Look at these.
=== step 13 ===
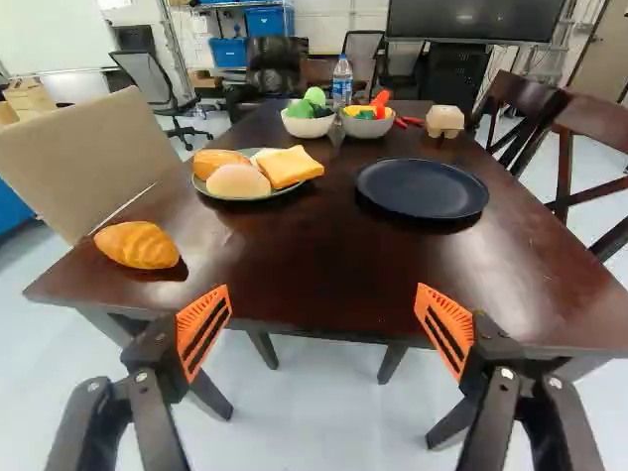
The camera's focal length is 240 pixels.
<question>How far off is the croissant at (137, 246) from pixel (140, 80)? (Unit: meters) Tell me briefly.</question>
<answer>That's roughly 2.879 m.</answer>
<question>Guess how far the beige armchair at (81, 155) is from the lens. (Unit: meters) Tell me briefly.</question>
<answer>It's 0.605 m away.</answer>
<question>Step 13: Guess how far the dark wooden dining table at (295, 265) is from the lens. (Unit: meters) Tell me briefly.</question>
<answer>Roughly 0.333 m.</answer>
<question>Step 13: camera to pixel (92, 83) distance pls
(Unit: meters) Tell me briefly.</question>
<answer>I'd say 4.008 m.</answer>
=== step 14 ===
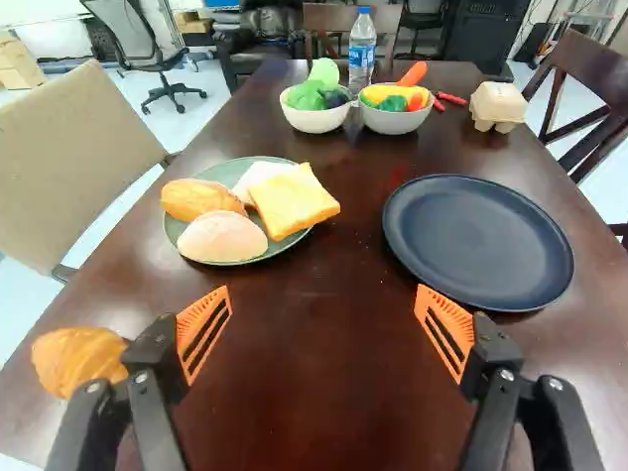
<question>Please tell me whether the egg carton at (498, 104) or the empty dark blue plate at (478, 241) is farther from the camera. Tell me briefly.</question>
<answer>The egg carton, by depth.</answer>
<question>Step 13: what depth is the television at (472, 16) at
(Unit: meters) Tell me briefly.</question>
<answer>The depth is 2.425 m.</answer>
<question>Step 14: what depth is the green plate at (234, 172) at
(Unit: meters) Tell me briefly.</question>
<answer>Approximately 0.465 m.</answer>
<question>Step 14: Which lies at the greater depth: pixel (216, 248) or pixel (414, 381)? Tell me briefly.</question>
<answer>Looks like pixel (216, 248).</answer>
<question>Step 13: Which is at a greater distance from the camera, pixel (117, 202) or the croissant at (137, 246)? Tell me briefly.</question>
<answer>Pixel (117, 202) is deeper.</answer>
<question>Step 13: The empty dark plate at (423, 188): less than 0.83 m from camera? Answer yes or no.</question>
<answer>Yes.</answer>
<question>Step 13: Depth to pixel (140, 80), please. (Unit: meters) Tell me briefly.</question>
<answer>2.321 m or so.</answer>
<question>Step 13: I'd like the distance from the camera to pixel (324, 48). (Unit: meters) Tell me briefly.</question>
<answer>About 3.310 m from the camera.</answer>
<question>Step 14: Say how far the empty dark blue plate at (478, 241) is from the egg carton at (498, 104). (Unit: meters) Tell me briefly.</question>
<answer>Roughly 0.375 m.</answer>
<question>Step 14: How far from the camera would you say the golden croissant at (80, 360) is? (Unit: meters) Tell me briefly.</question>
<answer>Maybe 0.223 m.</answer>
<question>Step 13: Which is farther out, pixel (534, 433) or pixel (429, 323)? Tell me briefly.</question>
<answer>My answer is pixel (429, 323).</answer>
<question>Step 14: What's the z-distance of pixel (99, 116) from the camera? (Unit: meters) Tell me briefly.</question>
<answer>I'd estimate 0.578 m.</answer>
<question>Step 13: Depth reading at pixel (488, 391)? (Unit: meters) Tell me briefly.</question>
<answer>Close to 0.092 m.</answer>
